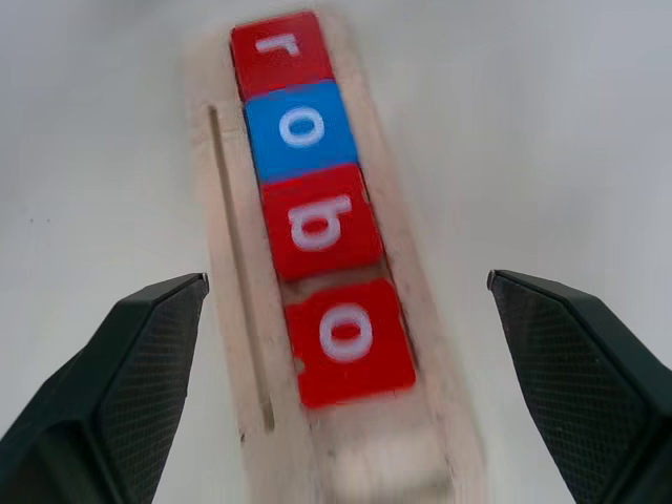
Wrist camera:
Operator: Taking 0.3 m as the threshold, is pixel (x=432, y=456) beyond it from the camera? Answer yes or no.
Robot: no
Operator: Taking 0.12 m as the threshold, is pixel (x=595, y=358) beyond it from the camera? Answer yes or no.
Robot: no
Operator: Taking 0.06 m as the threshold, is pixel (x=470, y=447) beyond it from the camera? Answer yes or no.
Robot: yes
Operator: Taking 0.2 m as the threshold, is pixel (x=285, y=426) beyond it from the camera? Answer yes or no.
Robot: no
